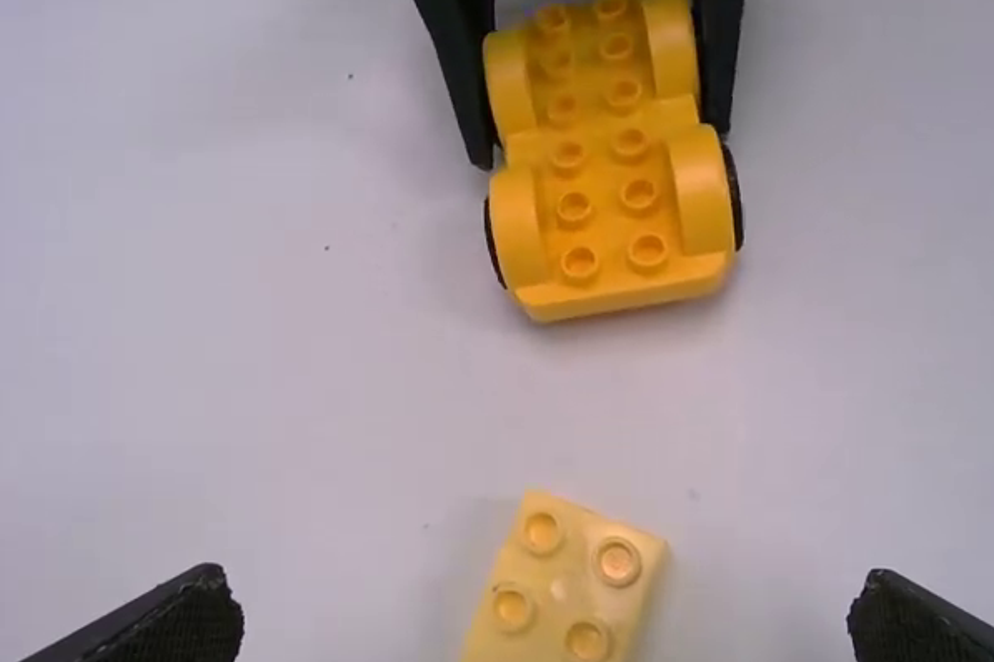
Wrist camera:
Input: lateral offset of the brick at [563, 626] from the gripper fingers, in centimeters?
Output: 0.4 centimetres right
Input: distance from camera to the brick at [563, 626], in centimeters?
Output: 12.8 centimetres
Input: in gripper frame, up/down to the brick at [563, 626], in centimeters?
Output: 3.0 centimetres down
